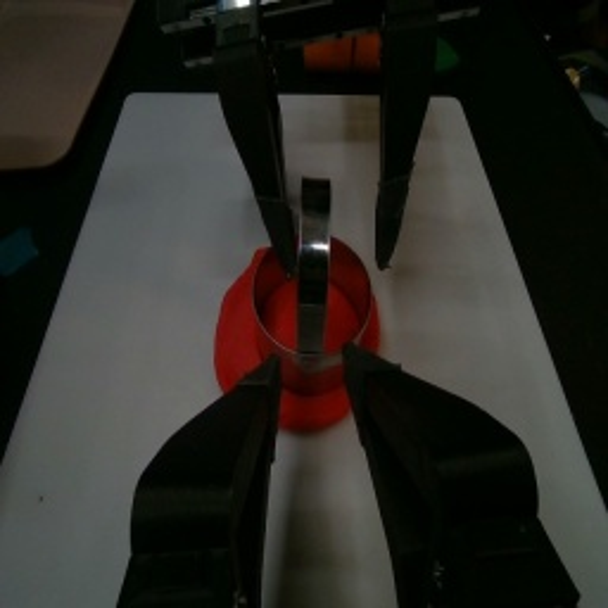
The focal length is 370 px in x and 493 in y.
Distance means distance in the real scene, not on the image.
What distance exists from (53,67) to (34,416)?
24.9 cm

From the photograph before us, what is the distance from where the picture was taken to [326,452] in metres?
0.171

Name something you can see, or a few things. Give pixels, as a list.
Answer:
- wire handle (309, 219)

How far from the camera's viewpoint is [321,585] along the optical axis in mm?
147

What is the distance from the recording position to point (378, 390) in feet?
0.344

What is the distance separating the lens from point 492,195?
0.253 metres

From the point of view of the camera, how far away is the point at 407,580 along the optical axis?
0.322 ft

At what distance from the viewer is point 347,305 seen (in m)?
0.189

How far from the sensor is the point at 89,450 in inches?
6.66

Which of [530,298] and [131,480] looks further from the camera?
[530,298]

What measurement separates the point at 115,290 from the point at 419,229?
0.186 m

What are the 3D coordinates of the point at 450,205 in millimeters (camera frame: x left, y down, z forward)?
(-98, -50, 248)

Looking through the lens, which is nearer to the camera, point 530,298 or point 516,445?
point 516,445

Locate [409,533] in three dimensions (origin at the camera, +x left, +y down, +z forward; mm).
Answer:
(-29, 48, 103)

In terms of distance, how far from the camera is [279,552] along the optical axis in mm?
152

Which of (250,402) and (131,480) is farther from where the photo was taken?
(131,480)

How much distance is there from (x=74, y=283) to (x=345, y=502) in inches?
6.88

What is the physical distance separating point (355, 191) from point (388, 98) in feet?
0.330
